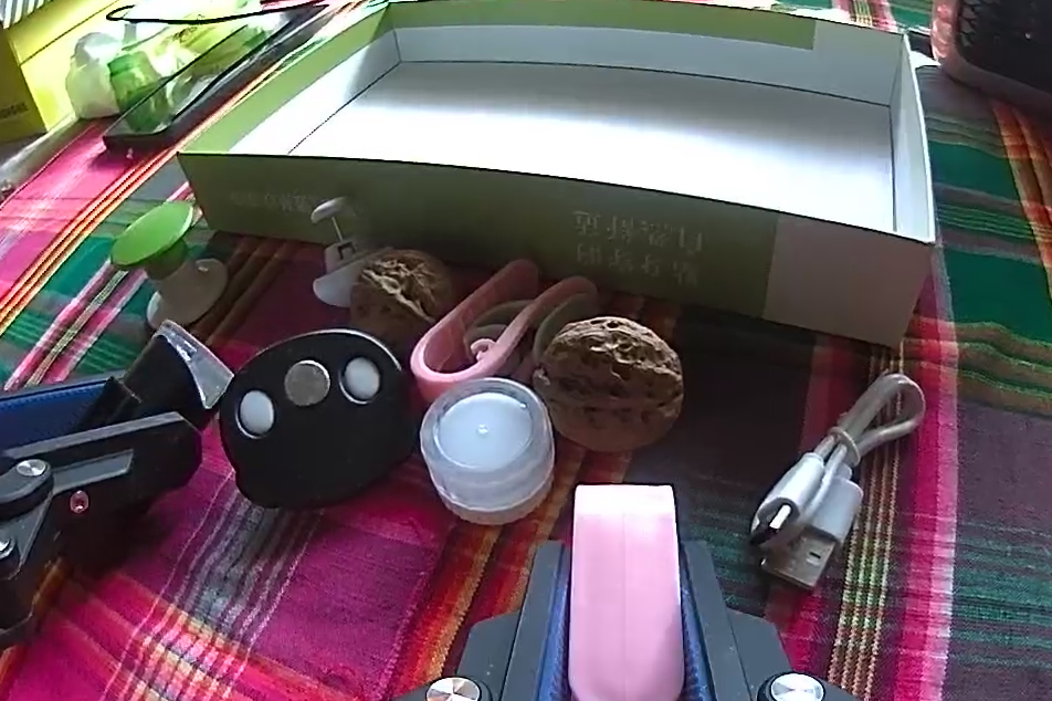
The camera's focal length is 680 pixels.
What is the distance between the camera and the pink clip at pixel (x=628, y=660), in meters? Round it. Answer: 0.10 m.
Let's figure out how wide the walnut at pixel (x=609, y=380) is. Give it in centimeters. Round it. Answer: 3 cm.
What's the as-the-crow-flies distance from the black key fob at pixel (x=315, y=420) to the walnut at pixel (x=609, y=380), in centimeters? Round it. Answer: 7 cm.
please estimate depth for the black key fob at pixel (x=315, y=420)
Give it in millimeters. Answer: 141 mm.
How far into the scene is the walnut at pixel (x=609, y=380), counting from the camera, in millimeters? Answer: 137 mm.
